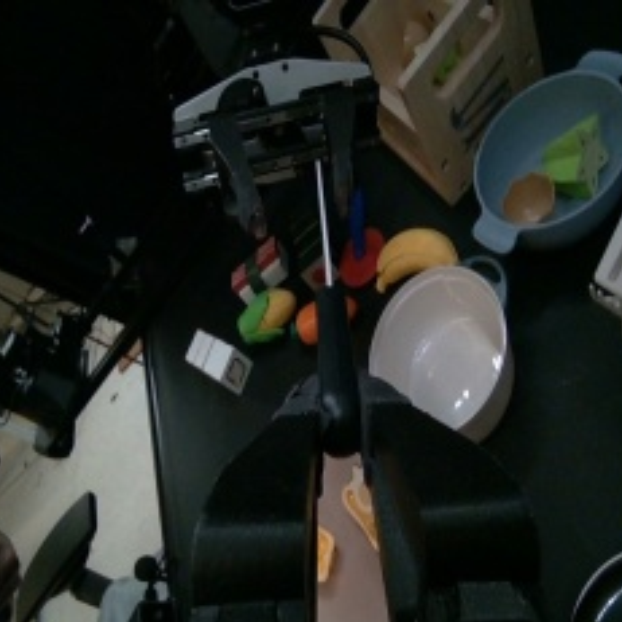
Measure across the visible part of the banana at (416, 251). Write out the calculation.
Real size ≈ 7.8 cm
Edges: (378, 267), (448, 239)
Size in the image = sqrt((448 - 378)^2 + (267 - 239)^2) = 75 px
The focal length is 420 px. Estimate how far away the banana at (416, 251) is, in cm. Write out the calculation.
Depth = focal length * real size / size in the image = 420 * 7.8 / 75 = 43.7 cm
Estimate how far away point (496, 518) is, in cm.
7.2
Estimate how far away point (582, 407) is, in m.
0.326
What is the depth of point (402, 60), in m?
0.570
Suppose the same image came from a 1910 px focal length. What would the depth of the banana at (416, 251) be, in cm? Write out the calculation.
Depth = focal length * real size / size in the image = 1910 * 7.8 / 75 = 198.6 cm
